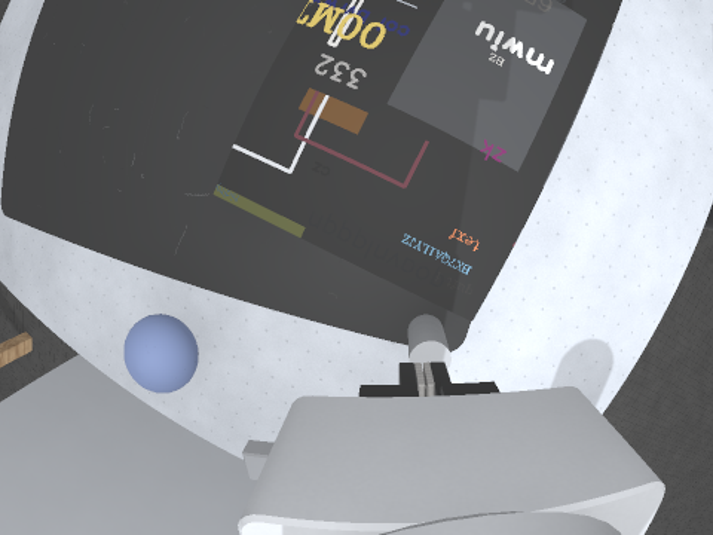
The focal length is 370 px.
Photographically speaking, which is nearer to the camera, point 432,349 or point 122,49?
point 432,349

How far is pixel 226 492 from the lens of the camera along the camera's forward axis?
434 mm

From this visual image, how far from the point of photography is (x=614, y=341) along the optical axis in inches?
6.26

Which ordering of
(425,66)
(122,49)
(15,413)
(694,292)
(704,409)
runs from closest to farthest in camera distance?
(425,66) → (122,49) → (15,413) → (694,292) → (704,409)

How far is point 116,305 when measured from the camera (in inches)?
7.46

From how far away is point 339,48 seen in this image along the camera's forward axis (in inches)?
5.38

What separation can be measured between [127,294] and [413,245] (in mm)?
162

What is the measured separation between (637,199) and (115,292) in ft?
0.943

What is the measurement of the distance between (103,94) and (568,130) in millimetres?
243

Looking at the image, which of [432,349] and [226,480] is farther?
[226,480]

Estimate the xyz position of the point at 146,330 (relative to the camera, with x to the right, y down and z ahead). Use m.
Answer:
(-0.099, 0.029, 0.154)

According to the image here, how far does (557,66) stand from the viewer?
0.414 ft

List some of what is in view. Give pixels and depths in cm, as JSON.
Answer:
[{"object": "book", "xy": [418, 133], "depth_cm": 14.0}, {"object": "ball", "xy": [161, 354], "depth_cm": 15.1}, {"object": "cap", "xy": [428, 341], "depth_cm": 13.7}]

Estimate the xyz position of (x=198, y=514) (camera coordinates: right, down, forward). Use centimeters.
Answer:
(-21.1, 31.5, 37.8)

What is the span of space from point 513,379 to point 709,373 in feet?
4.054

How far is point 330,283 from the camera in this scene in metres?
0.170

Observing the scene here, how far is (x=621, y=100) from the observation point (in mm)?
135

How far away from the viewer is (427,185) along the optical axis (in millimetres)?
144
